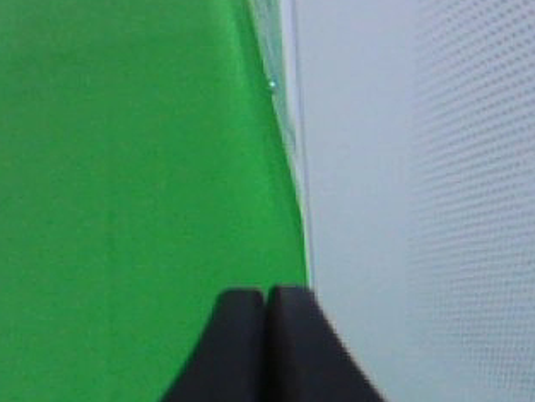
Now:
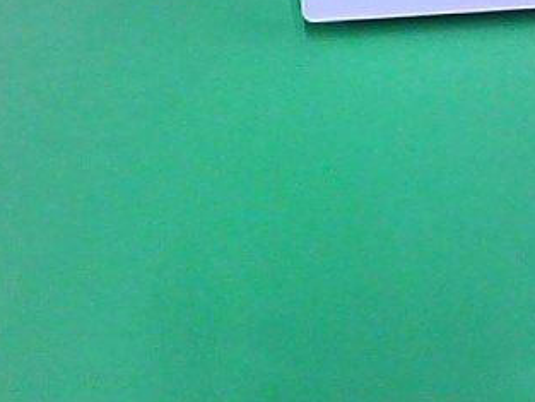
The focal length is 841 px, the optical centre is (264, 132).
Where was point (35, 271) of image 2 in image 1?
out of view
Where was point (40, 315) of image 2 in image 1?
out of view
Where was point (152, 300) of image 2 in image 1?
out of view
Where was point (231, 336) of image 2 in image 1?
out of view
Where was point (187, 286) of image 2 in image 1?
out of view
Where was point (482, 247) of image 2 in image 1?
out of view
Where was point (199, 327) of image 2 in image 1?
out of view
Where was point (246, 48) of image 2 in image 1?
out of view
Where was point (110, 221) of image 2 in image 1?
out of view
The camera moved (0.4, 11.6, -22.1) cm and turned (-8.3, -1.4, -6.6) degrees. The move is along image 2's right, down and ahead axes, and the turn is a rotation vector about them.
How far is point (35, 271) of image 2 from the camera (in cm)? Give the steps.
Match in image 1: out of view, so can't triangulate
Depth by eye ≈ 44.7 cm
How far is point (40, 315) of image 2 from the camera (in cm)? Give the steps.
Match in image 1: out of view, so can't triangulate
Depth by eye ≈ 42.9 cm
